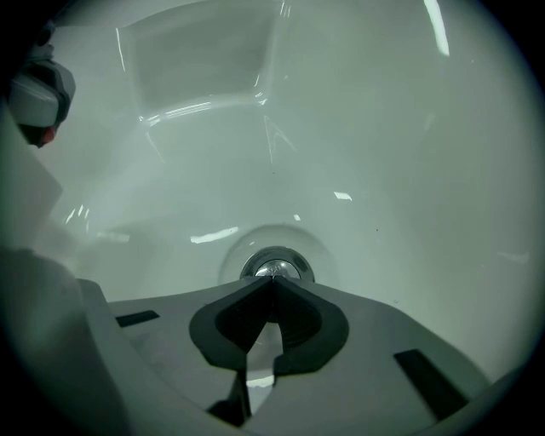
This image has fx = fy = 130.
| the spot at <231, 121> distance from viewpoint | 0.32 metres |
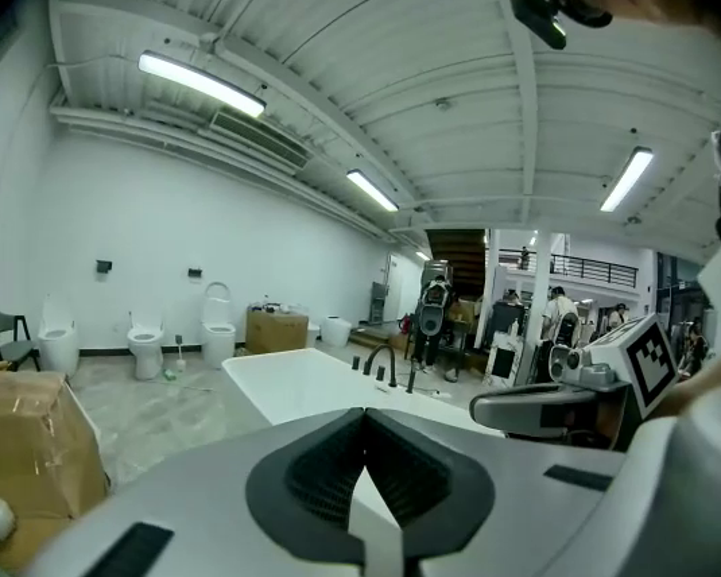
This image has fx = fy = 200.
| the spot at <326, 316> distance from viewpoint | 4.18 metres |
